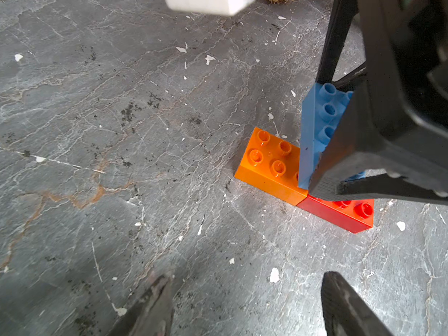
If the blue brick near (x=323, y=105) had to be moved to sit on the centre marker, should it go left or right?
left
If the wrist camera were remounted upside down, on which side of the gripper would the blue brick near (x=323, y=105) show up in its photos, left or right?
left
